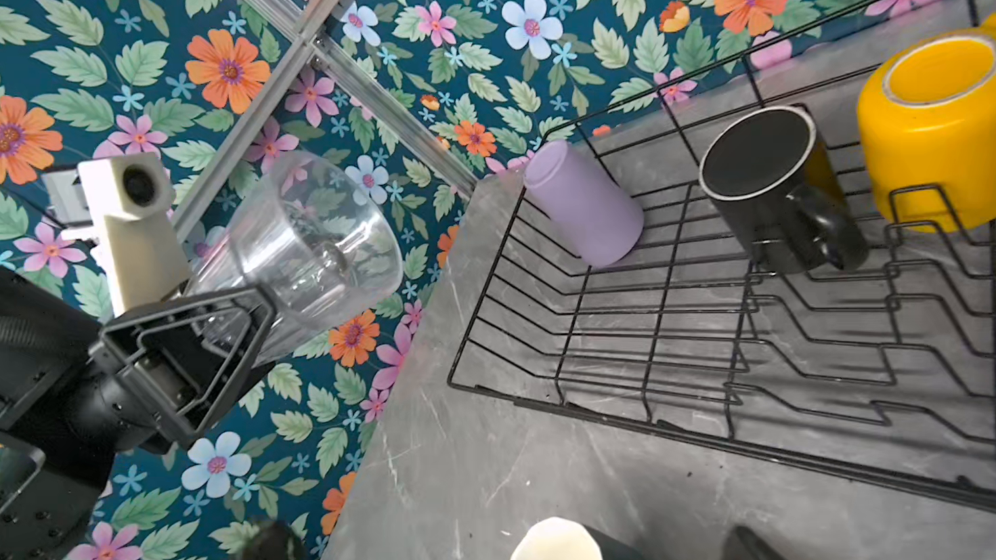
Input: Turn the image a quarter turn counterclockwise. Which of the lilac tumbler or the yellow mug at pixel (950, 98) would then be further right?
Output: the lilac tumbler
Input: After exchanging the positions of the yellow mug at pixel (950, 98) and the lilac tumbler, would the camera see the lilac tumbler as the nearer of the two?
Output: yes
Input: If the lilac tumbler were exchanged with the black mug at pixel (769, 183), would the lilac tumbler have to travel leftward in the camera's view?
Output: no
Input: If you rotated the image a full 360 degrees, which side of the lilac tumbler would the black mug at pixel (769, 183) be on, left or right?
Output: right
